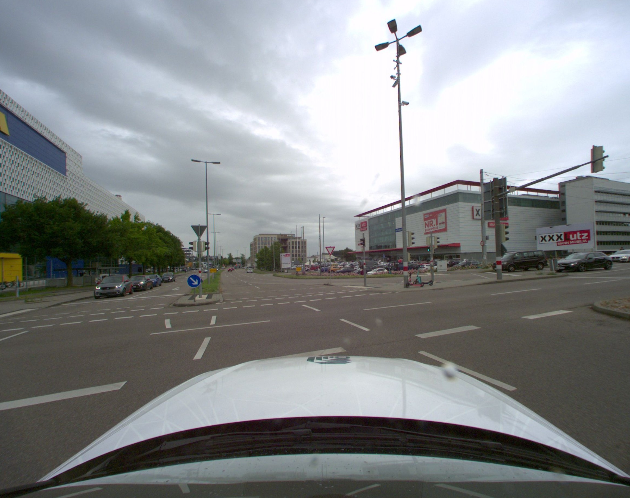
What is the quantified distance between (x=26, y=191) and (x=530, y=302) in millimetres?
75769

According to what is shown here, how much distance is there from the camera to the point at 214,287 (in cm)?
2297

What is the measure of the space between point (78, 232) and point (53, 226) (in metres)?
2.03

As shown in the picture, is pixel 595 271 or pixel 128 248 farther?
pixel 128 248

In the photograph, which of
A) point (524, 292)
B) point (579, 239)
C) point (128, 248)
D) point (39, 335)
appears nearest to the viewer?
point (39, 335)

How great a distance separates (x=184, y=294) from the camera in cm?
1814

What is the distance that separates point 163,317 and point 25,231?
33.6 meters

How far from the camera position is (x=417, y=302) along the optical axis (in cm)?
923

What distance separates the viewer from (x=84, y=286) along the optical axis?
38153 millimetres

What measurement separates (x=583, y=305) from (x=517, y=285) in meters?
6.47

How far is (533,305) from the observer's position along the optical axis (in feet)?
23.9

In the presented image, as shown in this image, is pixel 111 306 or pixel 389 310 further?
pixel 111 306

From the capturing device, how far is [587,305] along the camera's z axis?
21.9 ft

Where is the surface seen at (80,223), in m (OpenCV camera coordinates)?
(-28.37, -3.02, 33.27)

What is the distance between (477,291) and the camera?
36.3 ft

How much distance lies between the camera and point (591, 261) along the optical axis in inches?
752

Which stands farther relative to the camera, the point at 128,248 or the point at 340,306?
the point at 128,248

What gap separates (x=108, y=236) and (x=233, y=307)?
113 feet

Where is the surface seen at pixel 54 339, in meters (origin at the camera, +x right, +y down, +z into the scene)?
(-6.62, 2.30, 6.96)

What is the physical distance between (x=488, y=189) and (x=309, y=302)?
14250 millimetres

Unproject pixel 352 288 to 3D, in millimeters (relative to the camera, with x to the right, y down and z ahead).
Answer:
(2330, 2396, 15954)

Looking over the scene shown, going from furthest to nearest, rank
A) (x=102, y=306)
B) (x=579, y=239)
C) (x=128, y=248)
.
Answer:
(x=128, y=248) > (x=579, y=239) > (x=102, y=306)

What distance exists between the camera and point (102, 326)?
832 cm
